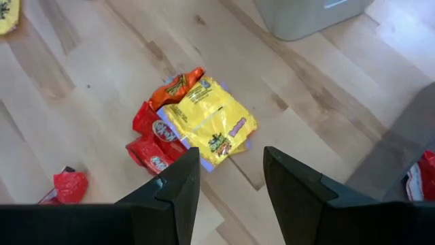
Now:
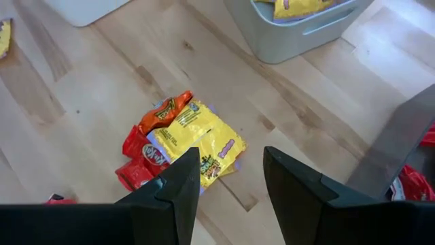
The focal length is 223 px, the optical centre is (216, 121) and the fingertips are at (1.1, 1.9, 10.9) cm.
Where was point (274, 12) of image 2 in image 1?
out of view
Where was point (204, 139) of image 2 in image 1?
[215, 116]
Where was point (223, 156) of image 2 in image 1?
[234, 135]
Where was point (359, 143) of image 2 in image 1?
[376, 126]
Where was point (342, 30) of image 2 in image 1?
[366, 5]
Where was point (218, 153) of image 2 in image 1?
[229, 131]
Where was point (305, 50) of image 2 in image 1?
[324, 27]
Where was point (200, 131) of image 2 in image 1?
[212, 109]
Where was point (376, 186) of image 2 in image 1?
[393, 170]
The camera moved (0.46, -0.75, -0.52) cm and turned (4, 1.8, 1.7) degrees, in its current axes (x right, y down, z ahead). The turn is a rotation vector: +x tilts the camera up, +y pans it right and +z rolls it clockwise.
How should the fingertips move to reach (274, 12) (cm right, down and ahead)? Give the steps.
Same point in image 1: out of view, so can't triangulate
Depth by eye ≈ 28.0 cm
Right of the camera ≈ 7.4 cm
Down from the camera ≈ -13.8 cm
From the fingertips = (right, down, depth) - fingertips = (7.4, -13.8, 28.0) - (1.1, 1.9, 10.9) = (6.3, -15.7, 17.1) cm
Would the fingertips close on that exact spot? no
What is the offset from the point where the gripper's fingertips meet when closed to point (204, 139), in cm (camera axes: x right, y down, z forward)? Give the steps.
Same point in image 1: (215, 116)
Lens distortion: small
With the camera's turn undone = (215, 116) rotated by (-4, -1.8, -1.7) degrees = (208, 132)
Shift in y = 132 - 139 = -7 px, too small to triangulate
Depth by eye ≈ 23.4 cm
Right of the camera = (x - centre x) × depth / focal length = (204 - 216) × 23.4 / 223 = -1.3 cm
Down from the camera = (y - centre y) × depth / focal length = (139 - 121) × 23.4 / 223 = 1.9 cm
From the fingertips = (right, down, depth) - fingertips = (-1.3, 1.9, 23.4) - (1.1, 1.9, 10.9) = (-2.4, 0.0, 12.5) cm
Would the fingertips close on that exact spot? no
